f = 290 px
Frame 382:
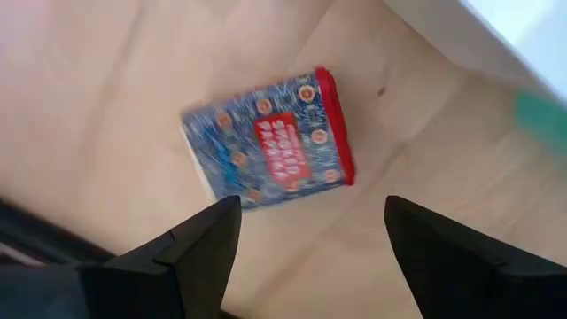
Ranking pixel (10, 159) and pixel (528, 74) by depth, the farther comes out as pixel (10, 159).
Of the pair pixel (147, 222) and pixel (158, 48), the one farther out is pixel (147, 222).
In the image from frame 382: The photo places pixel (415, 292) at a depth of 3.4 in.
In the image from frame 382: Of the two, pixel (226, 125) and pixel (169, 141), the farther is pixel (169, 141).
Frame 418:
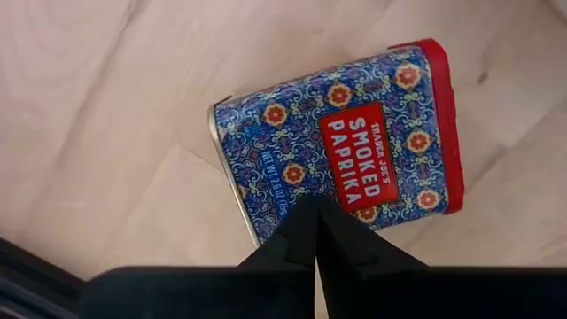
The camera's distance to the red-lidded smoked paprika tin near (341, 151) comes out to 3.9 in.
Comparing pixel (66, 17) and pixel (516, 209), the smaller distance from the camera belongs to pixel (66, 17).
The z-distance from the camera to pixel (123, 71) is 5.0 in.
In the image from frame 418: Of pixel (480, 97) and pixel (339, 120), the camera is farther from pixel (480, 97).
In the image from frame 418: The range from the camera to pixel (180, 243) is 6.3 in.
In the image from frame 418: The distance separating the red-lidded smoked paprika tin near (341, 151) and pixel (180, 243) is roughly 4.3 in.
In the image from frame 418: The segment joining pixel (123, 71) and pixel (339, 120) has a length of 4.0 in.
